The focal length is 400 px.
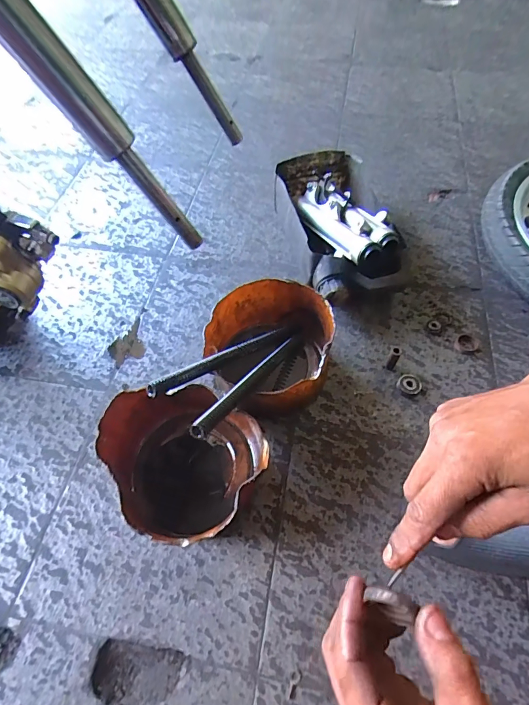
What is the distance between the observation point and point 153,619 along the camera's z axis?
464 millimetres

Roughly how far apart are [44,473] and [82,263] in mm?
410

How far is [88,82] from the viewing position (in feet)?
0.726

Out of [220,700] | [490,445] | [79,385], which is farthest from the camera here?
[79,385]

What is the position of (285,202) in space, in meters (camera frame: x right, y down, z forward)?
(0.039, -0.281, 0.740)

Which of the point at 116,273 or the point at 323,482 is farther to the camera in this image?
the point at 116,273

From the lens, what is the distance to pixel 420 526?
0.794ft

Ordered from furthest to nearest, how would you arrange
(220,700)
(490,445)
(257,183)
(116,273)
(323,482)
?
(257,183) → (116,273) → (323,482) → (220,700) → (490,445)

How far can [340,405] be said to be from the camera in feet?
1.974

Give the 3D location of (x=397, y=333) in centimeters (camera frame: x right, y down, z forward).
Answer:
(22.5, -3.3, 66.9)

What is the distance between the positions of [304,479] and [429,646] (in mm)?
332

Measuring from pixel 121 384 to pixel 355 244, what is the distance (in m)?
0.431

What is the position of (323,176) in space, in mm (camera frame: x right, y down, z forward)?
(115, -345, 776)

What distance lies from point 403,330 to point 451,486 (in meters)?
0.469

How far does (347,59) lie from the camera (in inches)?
47.24

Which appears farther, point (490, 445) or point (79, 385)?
point (79, 385)

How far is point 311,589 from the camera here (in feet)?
1.554

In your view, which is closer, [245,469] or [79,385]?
[245,469]

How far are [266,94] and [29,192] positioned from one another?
2.199ft

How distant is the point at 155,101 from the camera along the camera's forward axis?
3.621 feet

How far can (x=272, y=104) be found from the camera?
3.480ft

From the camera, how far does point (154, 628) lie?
18.06 inches

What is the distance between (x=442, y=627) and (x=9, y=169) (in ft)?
3.884
